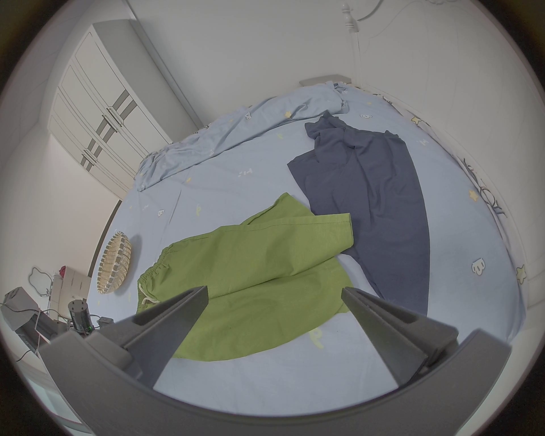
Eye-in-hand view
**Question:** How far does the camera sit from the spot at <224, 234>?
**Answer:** approximately 0.324 meters

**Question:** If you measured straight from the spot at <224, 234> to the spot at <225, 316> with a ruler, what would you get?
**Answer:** approximately 0.172 meters

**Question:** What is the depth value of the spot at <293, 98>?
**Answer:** approximately 0.564 meters

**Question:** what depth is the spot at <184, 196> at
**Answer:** approximately 0.524 meters

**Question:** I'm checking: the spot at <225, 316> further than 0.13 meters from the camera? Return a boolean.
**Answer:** true

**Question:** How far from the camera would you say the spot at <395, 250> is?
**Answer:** approximately 0.207 meters

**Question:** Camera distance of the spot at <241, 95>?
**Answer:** approximately 1.178 meters

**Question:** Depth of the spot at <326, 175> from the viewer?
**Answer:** approximately 0.345 meters

